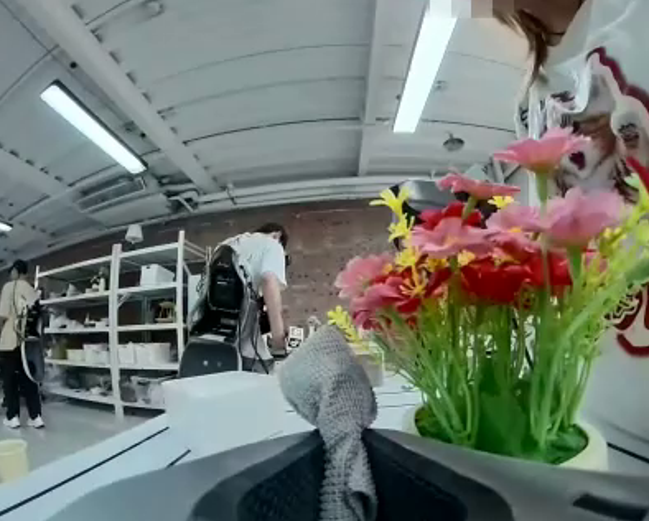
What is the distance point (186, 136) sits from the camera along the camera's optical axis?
244.8cm

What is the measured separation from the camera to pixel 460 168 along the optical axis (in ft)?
10.354

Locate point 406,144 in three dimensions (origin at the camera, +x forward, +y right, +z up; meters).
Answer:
(2.771, 0.922, 1.378)

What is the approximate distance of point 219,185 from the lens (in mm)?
3414

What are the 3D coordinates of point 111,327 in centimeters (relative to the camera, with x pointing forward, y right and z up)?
(236.6, -251.8, -67.1)

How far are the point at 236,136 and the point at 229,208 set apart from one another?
99.1 centimetres

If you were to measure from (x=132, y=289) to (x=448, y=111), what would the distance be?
12.772 feet

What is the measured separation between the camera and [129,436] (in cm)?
25.1

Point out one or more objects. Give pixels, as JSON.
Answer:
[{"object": "flower pot", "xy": [588, 445]}, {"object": "cloth", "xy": [335, 452]}]

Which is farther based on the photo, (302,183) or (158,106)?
(302,183)

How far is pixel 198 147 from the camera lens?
264.8cm

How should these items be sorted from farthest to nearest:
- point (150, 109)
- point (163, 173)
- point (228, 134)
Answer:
1. point (163, 173)
2. point (228, 134)
3. point (150, 109)

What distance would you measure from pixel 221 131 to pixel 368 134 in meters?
1.495

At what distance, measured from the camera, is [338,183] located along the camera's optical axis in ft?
9.715

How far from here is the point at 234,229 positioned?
10.747 feet

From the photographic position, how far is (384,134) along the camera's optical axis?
2637mm

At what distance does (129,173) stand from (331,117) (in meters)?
2.464

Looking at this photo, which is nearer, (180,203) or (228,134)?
(228,134)
